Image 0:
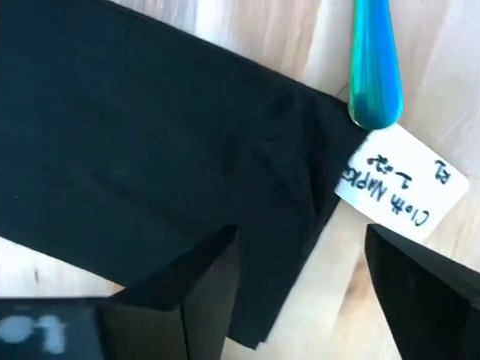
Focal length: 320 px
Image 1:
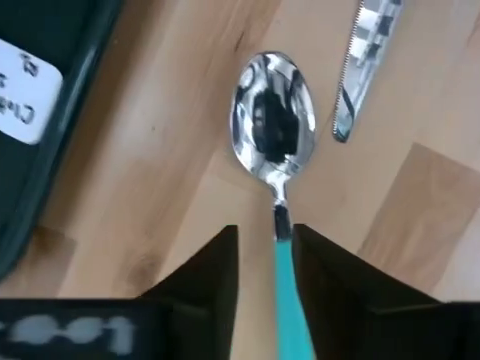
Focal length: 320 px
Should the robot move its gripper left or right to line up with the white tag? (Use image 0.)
Right
